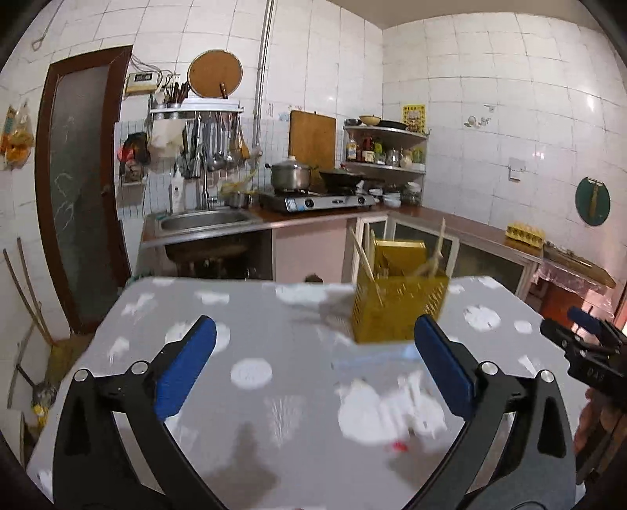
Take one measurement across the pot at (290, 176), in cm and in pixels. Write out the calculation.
True span: about 23.3 cm
Opposite edges: (271, 173), (311, 172)
Apparent span = sqrt((311 - 271)^2 + (173 - 172)^2) = 40 px
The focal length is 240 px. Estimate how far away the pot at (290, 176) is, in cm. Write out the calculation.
Depth = focal length * true span / apparent span = 240 * 23.3 / 40 = 139.8 cm
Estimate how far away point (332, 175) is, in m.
1.540
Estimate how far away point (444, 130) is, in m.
1.646
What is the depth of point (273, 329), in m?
0.412
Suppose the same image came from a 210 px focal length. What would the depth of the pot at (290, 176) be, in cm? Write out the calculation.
Depth = focal length * true span / apparent span = 210 * 23.3 / 40 = 122.3 cm
